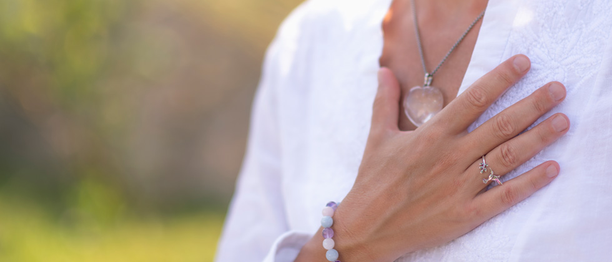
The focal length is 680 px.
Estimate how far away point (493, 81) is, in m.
0.378
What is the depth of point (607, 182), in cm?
35.4
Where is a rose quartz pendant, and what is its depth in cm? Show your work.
Position in the image: (423, 103)
Endpoints: (408, 117), (439, 88)
Size in pixels = sqrt((439 - 408)**2 + (117 - 88)**2) = 42 px
True size ~ 2.7 cm
Depth = focal length * true size / size in pixels = 680 * 2.7 / 42 = 43.7 cm
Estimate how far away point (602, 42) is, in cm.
36.7
